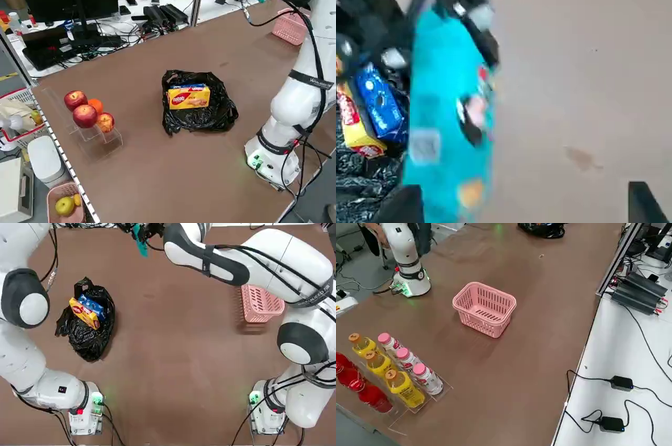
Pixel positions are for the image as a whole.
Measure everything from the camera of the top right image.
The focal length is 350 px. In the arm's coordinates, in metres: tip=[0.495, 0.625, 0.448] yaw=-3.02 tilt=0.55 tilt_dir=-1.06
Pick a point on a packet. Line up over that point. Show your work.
Packet: pixel (448, 126)
Where the gripper would land: (607, 200)
Gap right in the picture ≈ -0.040 m
Gap up in the picture ≈ 0.028 m
Picture right, in the arm's axes = (cos(yaw), sin(yaw)) = (cos(-3.02), sin(-3.02)) = (-0.993, -0.121)
Picture up, in the arm's axes = (-sin(yaw), cos(yaw)) = (0.121, -0.993)
Move = gap right × picture right + gap up × picture up = -0.040 × (-0.993, -0.121) + 0.028 × (0.121, -0.993) = (0.043, -0.023) m
Goal = tip + move = (0.495, 0.625) + (0.043, -0.023) = (0.538, 0.602) m
Length of the move = √(0.043² + (-0.023)²) = 0.049 m
Lined up to begin with (within 0.02 m)? 0.049 ≥ 0.02, so no
